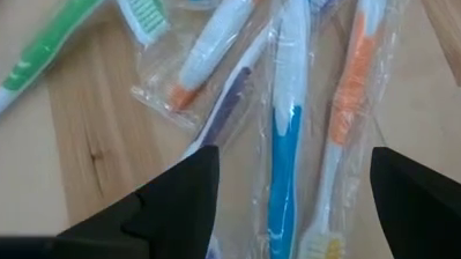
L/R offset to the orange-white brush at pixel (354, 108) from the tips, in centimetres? 3.0 cm right
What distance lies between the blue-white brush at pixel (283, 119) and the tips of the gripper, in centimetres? 3.9 cm
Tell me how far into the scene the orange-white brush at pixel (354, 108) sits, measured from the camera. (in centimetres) 16.3 cm
